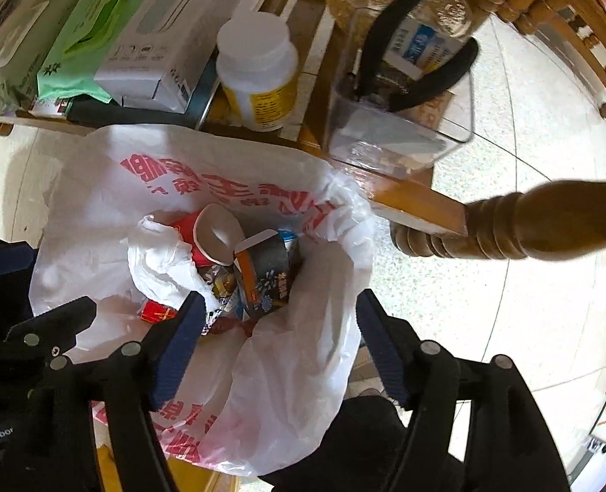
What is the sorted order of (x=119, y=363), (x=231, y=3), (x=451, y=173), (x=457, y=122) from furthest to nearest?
(x=451, y=173) → (x=231, y=3) → (x=457, y=122) → (x=119, y=363)

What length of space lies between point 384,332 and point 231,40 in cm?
15.2

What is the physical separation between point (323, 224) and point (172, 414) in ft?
0.65

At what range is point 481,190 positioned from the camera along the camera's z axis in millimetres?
399

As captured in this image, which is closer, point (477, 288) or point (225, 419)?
point (225, 419)

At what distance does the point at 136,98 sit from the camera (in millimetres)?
147

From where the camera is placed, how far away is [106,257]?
0.656 ft

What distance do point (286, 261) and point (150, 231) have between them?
0.438 ft

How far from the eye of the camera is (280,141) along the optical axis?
19.9cm

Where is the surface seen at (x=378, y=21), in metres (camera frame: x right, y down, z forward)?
(0.043, -0.117, 0.105)

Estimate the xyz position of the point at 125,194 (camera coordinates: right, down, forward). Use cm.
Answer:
(-15.0, -4.2, 19.3)

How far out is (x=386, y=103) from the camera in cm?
14.7

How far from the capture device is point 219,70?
0.13 m

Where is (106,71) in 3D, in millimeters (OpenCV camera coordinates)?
(-132, -117, 120)

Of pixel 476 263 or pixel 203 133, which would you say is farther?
pixel 476 263

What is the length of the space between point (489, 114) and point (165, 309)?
0.63m

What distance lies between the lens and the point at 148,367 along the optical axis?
0.218ft

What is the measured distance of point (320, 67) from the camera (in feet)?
0.66

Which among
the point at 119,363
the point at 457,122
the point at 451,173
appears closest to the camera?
the point at 119,363

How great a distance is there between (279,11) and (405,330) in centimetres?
30.0

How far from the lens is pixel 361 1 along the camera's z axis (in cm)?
14.1

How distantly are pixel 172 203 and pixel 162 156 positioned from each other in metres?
0.08

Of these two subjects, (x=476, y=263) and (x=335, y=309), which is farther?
(x=476, y=263)
